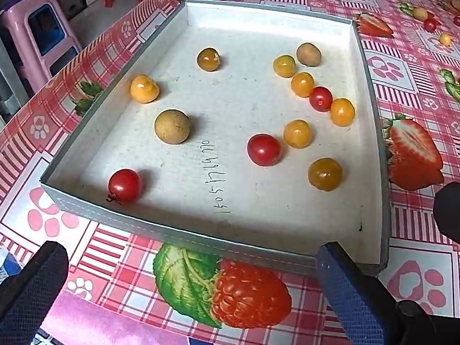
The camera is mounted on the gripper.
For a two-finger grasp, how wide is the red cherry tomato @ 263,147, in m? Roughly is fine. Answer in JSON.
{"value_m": 0.02}

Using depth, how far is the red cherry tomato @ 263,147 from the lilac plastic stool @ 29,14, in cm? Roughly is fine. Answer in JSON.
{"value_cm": 135}

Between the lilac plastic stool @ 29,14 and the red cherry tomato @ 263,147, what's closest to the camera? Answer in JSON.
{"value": "red cherry tomato"}

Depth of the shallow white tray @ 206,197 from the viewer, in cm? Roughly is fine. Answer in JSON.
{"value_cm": 20}

